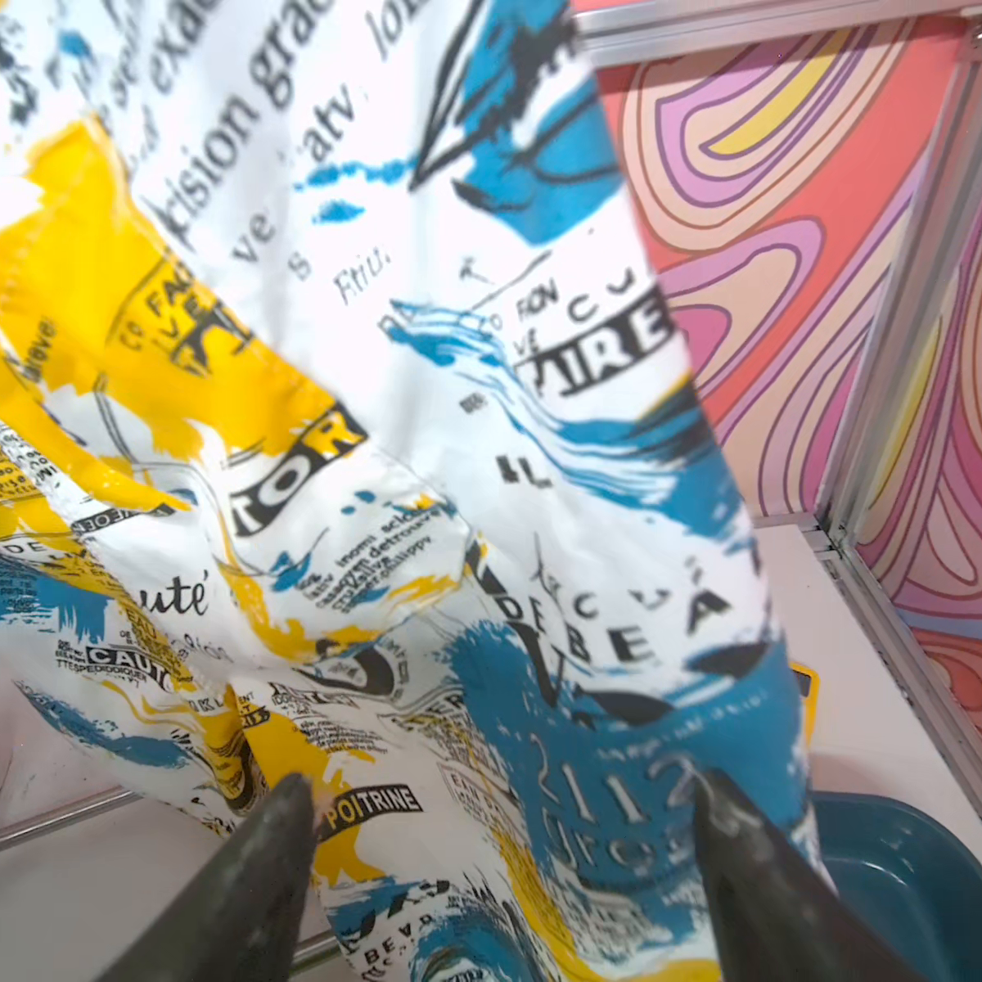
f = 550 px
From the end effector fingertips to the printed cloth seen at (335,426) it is 0.071 meters.
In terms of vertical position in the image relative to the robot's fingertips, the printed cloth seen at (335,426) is further up.
